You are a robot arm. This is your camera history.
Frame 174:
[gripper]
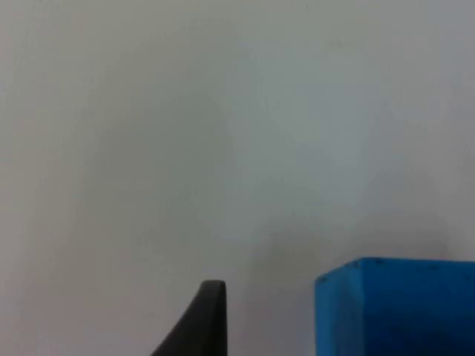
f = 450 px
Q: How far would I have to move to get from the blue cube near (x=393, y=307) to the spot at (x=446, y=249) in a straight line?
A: 73 millimeters
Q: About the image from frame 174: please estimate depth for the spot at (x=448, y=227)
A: 178 millimeters
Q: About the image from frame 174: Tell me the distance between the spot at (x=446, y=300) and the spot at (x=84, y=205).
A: 124 millimeters
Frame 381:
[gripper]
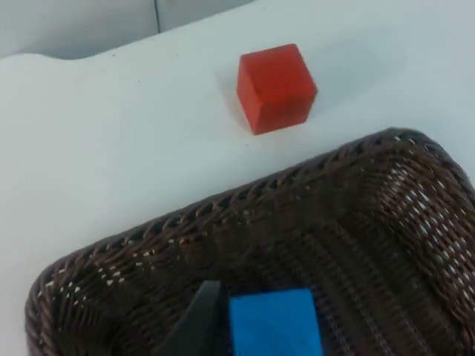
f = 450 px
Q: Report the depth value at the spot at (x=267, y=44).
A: 433 millimeters
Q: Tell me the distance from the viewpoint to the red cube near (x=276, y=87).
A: 355 millimeters
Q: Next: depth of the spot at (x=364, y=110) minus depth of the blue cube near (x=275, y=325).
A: 145 millimeters
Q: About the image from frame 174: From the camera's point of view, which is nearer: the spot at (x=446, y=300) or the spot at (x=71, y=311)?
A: The spot at (x=446, y=300)
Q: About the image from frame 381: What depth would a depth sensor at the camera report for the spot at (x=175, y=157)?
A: 379 millimeters
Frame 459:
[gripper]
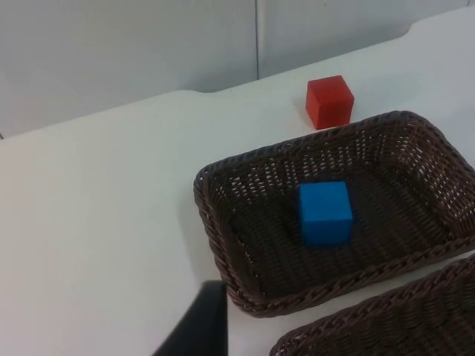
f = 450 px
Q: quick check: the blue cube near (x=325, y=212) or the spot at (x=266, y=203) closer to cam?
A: The blue cube near (x=325, y=212)
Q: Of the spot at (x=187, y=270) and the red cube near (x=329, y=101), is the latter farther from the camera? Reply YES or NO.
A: YES
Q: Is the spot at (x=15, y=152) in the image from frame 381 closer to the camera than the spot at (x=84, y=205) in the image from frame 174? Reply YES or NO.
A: NO
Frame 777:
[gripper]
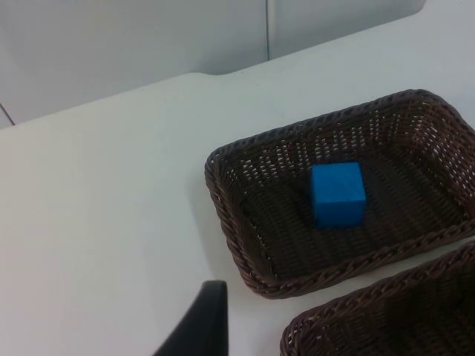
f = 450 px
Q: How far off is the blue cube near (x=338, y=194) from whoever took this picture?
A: 463 millimeters
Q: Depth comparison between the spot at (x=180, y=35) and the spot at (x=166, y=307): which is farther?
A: The spot at (x=180, y=35)
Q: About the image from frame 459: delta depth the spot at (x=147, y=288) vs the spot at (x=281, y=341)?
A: 102 millimeters
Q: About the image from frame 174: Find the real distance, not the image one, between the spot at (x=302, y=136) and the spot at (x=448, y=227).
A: 67 millimeters
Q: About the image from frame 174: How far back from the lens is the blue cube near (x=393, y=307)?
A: 114 millimeters
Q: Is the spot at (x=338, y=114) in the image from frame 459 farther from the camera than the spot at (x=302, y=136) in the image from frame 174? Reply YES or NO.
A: YES
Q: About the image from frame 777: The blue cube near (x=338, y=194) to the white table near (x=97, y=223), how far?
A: 285 millimeters
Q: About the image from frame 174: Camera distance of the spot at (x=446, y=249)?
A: 175 millimeters
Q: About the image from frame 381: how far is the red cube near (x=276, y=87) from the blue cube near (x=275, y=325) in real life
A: 182 millimeters
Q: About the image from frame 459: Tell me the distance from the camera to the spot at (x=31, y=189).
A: 596 millimeters
